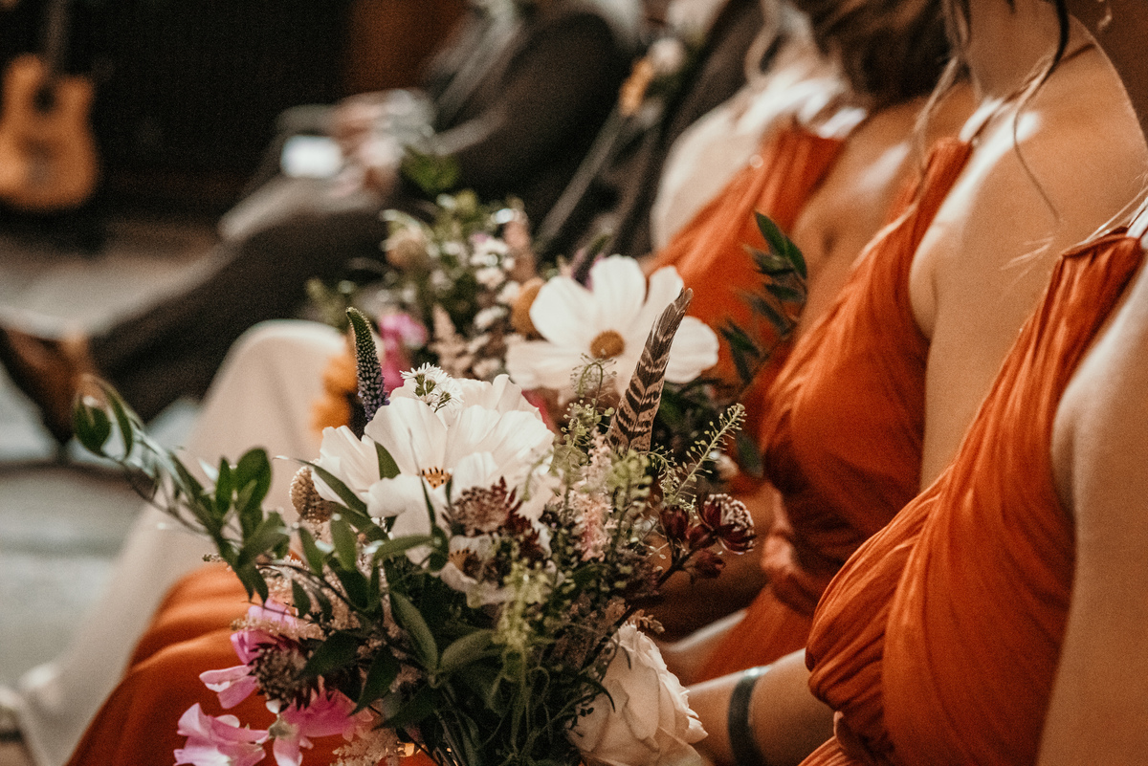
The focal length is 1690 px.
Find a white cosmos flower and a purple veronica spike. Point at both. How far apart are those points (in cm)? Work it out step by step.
White cosmos flower: pixel (438, 444), depth ≈ 70.9 cm
Purple veronica spike: pixel (367, 364), depth ≈ 72.8 cm
Offset across the image ≈ 4.6 cm
Depth offset = 72.8 − 70.9 = 1.9 cm
Straight-line distance = √(offset across the image² + depth offset²) = √(4.6² + 1.9²) = 5.0 cm
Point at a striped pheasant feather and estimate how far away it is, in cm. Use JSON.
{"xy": [648, 382], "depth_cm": 72.6}
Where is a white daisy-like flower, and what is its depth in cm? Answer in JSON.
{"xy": [607, 327], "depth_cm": 89.6}
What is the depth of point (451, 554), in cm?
69.0
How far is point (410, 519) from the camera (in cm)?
67.8
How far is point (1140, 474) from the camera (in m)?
0.661
